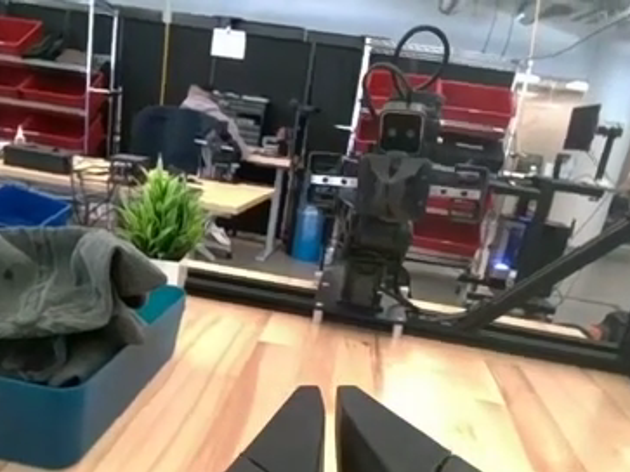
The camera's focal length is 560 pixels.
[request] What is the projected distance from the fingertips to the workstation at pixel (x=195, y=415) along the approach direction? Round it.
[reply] 33 cm.
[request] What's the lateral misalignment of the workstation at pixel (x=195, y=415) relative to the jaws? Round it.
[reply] 8 cm to the left.
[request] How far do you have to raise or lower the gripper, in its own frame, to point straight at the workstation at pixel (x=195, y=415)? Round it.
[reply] 19 cm down.
